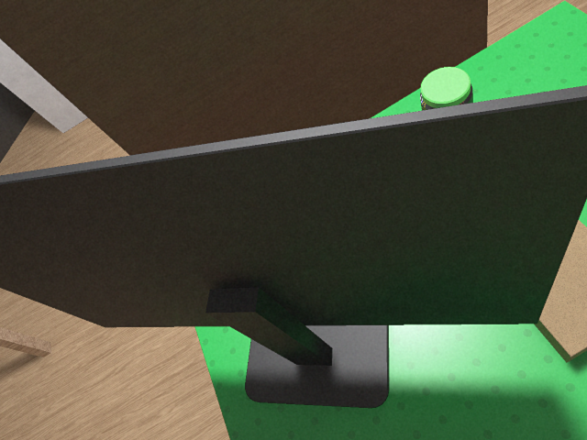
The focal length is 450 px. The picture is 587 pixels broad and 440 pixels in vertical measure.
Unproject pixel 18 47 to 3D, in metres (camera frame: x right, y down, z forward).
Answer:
(-0.454, -0.286, 0.760)

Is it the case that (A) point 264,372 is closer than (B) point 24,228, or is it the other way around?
(B) point 24,228

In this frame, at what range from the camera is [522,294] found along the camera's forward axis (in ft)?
1.32

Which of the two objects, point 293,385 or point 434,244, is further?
point 293,385

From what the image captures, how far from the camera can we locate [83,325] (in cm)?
200.0

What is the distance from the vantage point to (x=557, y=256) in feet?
1.07

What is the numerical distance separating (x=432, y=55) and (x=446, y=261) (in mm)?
939

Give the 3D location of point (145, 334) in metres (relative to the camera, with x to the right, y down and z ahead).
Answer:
(-0.607, 0.469, 1.867)

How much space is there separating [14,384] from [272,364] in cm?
181.2

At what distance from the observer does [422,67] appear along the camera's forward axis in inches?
45.55

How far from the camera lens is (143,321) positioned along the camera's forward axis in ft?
2.04

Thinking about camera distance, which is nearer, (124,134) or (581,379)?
(581,379)

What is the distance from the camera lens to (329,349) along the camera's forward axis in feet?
2.14

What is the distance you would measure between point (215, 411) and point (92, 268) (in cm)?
132.9

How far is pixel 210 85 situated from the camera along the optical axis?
0.95m

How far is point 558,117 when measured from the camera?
20.0 cm

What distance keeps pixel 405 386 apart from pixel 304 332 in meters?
0.18
